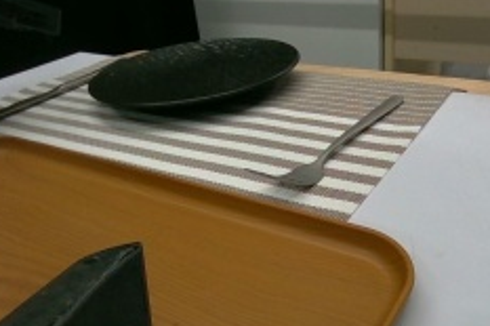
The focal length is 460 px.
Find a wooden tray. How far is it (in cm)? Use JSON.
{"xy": [280, 284], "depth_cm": 21.6}
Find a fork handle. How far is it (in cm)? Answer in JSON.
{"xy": [396, 99], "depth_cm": 39.2}
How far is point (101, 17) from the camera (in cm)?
126.9
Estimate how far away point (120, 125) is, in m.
0.401
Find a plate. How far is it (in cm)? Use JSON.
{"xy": [190, 74], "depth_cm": 48.0}
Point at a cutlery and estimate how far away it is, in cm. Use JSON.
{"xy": [301, 177], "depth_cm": 30.0}
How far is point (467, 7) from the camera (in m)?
1.295
